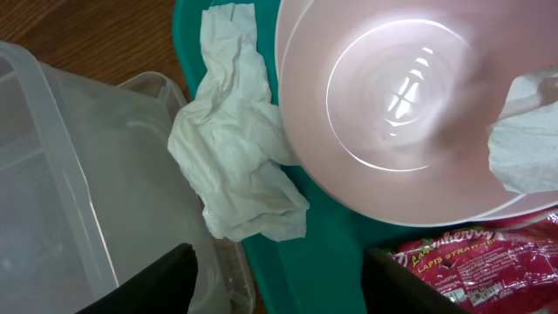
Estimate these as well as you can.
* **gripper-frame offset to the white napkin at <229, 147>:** 2.8 cm left, then 0.5 cm up, then 7.9 cm forward
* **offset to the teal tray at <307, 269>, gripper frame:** 1.9 cm right, then 7.7 cm down, then 6.6 cm forward
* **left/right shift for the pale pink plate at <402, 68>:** 7.0 cm right
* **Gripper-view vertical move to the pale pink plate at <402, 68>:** Up
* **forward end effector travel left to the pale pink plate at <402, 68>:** 9.6 cm
